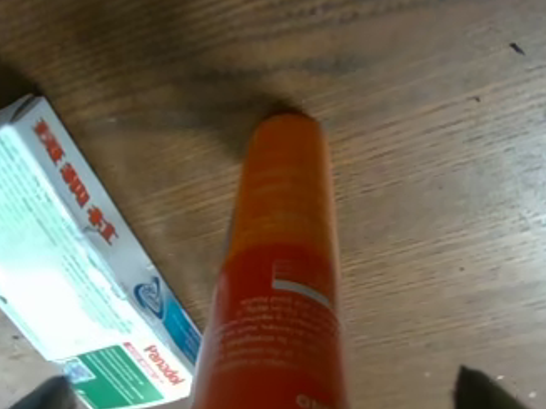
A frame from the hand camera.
How far off is pixel (x=167, y=146) from whoever took this picture?
[a] 110 mm
[b] 511 mm
[c] 307 mm
[d] 184 mm

d

Estimate the depth separation of pixel (x=421, y=261) relative to pixel (x=391, y=80).
[a] 33 mm
[b] 15 mm
[c] 22 mm

a

Checking: how far is pixel (x=12, y=87) from my camera right now?
[a] 381 mm
[b] 176 mm

b

